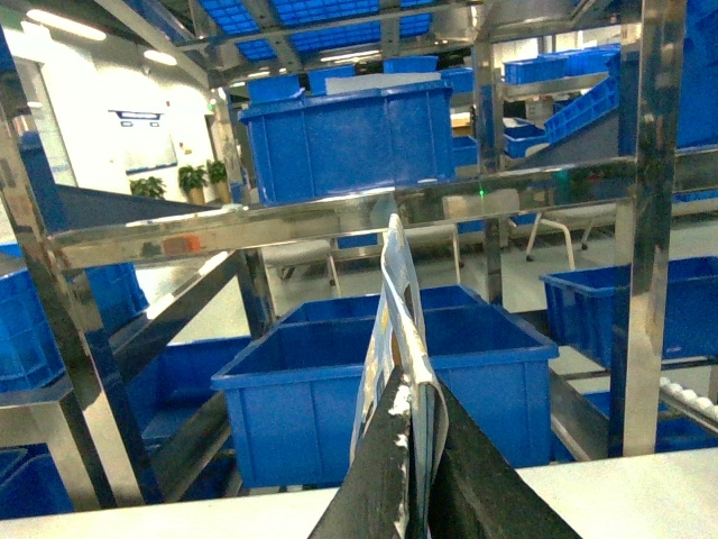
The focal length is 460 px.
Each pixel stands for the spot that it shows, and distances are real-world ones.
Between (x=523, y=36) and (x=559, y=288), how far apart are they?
23.83 inches

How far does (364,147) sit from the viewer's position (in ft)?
2.427

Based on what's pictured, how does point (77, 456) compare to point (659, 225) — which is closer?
point (659, 225)

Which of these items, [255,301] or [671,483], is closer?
[671,483]

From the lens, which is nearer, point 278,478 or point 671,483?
point 671,483

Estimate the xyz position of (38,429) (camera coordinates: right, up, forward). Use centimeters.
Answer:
(-41.7, -19.1, 56.8)

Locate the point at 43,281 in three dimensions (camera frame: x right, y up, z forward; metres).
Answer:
(-0.368, -0.003, 0.508)

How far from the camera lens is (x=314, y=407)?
24.41 inches

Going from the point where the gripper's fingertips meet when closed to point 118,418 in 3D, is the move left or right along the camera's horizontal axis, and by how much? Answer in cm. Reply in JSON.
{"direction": "left", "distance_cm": 32.2}

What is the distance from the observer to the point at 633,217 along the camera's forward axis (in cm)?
45.6

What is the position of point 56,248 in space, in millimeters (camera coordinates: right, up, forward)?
(-346, 33, 498)

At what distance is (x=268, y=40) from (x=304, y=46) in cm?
11.3

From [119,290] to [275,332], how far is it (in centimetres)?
29.7

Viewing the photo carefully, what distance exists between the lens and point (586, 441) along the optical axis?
2.247 feet

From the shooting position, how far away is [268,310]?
1.279m

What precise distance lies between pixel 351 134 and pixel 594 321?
65.6cm

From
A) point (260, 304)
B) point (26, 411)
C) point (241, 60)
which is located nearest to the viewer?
point (26, 411)

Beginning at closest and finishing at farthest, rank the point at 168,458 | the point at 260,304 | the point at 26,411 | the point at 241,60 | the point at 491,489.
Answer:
the point at 491,489 < the point at 26,411 < the point at 168,458 < the point at 241,60 < the point at 260,304

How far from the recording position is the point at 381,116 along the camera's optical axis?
72.8cm

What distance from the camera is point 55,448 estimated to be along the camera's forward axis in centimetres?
57.6

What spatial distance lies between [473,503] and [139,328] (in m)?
0.799

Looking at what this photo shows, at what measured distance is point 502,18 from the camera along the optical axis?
0.968 metres

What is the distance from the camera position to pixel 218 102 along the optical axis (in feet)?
3.614

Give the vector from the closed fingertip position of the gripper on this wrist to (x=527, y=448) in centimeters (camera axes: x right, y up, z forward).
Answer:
(20.8, -21.0, 51.7)

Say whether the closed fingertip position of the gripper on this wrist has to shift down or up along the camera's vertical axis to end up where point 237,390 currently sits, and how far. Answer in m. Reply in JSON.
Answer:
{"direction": "down", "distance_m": 0.131}

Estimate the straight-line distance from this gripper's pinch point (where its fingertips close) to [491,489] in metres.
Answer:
0.037

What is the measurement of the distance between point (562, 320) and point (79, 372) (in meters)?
1.048
